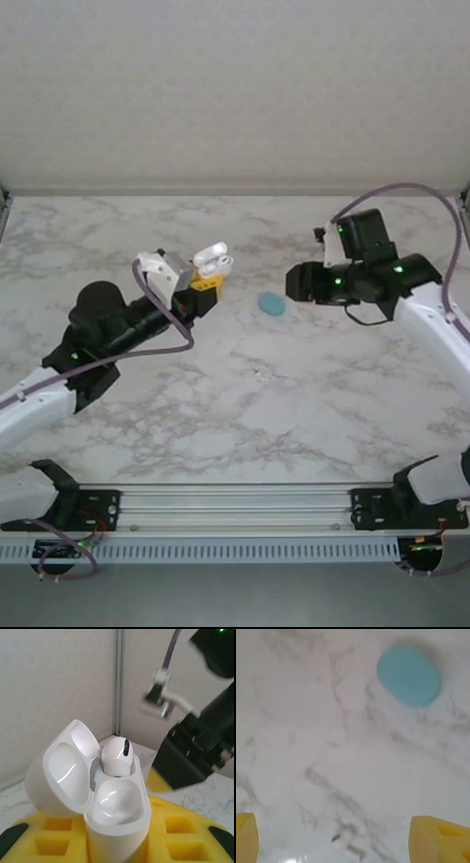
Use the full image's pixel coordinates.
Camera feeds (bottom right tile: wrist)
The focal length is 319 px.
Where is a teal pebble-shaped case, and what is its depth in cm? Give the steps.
Position in the image: (408, 675)
Opposite edges: (385, 651), (434, 699)
Size in pixels = sqrt((434 - 385)^2 + (699 - 651)^2) = 69 px
Real size: about 6.0 cm
Distance from the camera = focal length * real size / size in pixels = 319 * 6.0 / 69 = 27.7 cm
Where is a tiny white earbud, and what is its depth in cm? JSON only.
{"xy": [348, 840], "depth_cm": 30.1}
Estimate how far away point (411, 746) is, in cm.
28.8
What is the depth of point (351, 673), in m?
0.323
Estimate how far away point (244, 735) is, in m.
0.371
